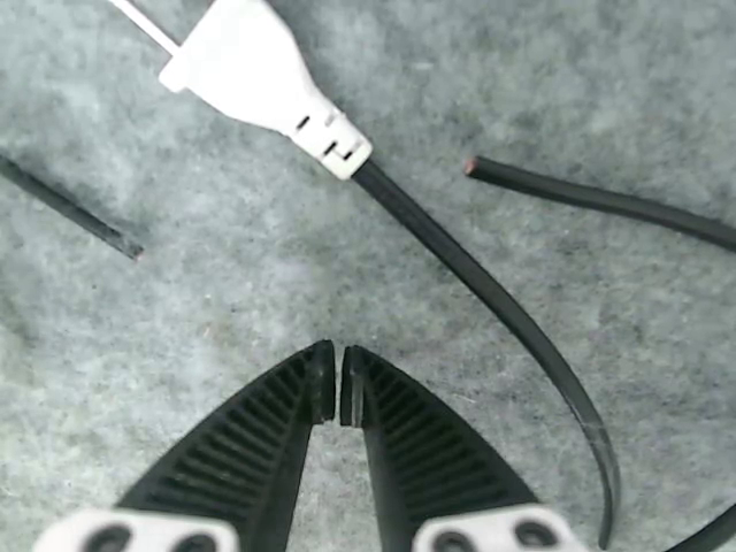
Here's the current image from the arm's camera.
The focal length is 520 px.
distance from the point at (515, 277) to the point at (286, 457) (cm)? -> It comes to 6.2 centimeters.
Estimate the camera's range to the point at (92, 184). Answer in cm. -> Close to 11.1 centimeters.
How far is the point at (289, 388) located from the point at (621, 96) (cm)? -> Looks like 8.8 centimeters.
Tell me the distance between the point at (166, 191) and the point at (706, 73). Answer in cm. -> Close to 11.2 centimeters.
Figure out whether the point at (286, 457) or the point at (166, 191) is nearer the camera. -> It looks like the point at (286, 457) is nearer.
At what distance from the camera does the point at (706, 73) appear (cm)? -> I'd estimate 10.1 centimeters.
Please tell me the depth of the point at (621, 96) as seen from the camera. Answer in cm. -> I'd estimate 10.3 centimeters.
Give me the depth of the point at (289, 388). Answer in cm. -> 10.6 centimeters or so.
